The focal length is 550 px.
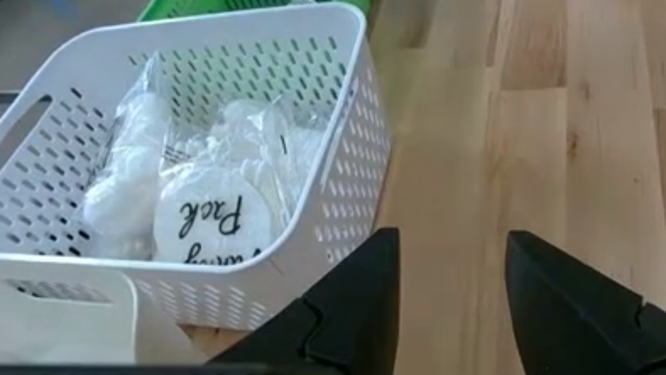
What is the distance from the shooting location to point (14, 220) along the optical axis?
12.03 inches

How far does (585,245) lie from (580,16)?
16.7 cm

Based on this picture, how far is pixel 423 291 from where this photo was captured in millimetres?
255

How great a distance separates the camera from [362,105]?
0.837 ft

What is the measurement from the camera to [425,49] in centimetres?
35.8

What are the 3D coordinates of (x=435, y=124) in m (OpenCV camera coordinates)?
(0.060, -0.037, 0.315)

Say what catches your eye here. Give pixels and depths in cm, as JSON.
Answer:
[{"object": "white perforated basket", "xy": [337, 129], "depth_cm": 22.6}]

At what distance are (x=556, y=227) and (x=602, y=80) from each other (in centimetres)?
10.1

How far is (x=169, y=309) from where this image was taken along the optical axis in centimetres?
26.1

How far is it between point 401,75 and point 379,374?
292mm

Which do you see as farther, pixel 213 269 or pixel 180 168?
pixel 180 168

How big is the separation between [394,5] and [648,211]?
0.24 m

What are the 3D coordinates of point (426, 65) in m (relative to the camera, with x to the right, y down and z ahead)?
(0.061, -0.079, 0.348)

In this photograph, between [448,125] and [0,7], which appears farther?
[0,7]

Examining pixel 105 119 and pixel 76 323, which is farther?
pixel 105 119

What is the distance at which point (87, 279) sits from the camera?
0.751ft

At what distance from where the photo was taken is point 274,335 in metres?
0.07

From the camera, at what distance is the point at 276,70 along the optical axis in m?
0.31
